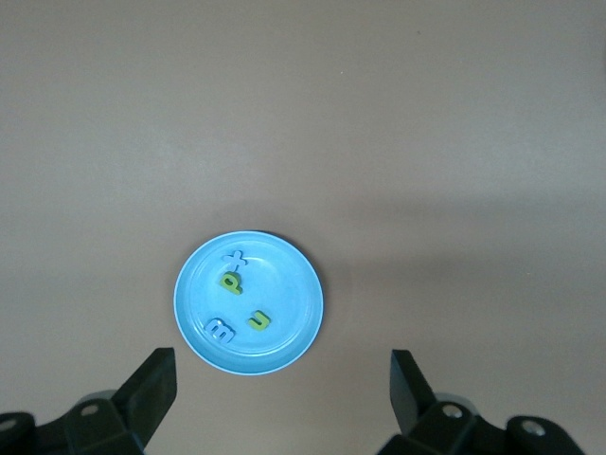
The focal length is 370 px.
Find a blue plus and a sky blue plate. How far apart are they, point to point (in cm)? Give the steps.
Blue plus: pixel (237, 261), depth ≈ 49.4 cm
Sky blue plate: pixel (249, 302), depth ≈ 50.6 cm
Offset across the image ≈ 6.0 cm
Depth offset = 50.6 − 49.4 = 1.2 cm
Straight-line distance = √(offset across the image² + depth offset²) = √(6.0² + 1.2²) = 6.1 cm
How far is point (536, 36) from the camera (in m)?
0.470
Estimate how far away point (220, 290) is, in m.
0.505
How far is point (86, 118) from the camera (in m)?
0.482
